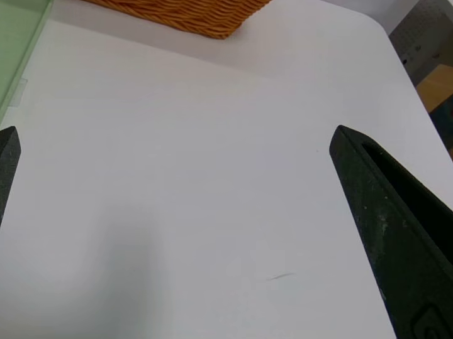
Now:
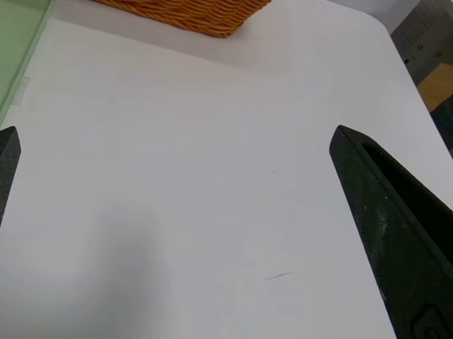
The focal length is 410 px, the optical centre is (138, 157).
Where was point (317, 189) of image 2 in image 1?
[316, 189]
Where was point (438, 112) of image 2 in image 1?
[436, 112]
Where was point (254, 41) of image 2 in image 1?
[252, 42]
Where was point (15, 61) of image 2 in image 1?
[13, 62]
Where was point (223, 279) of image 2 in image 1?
[222, 281]
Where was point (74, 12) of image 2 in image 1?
[72, 14]
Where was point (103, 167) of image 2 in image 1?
[101, 169]
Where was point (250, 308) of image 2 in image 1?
[249, 310]
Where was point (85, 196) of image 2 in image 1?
[84, 197]
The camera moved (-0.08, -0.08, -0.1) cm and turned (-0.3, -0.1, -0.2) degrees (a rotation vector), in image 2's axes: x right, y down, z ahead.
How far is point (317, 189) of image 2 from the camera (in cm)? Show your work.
Match in image 1: (316, 189)
Lens distortion: small
Corrected for the turn = (316, 189) rotated by (0.3, 0.1, 0.2) degrees = (317, 187)
Disparity in y = 187 - 189 = -2 px, too small to triangulate
Estimated depth: about 31.9 cm
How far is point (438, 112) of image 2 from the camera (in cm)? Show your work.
Match in image 1: (436, 112)
Lens distortion: small
Corrected for the turn = (436, 112) rotated by (0.3, 0.1, 0.2) degrees = (437, 111)
Disparity in x = 437 - 438 = -1 px, too small to triangulate
Estimated depth: about 145.9 cm
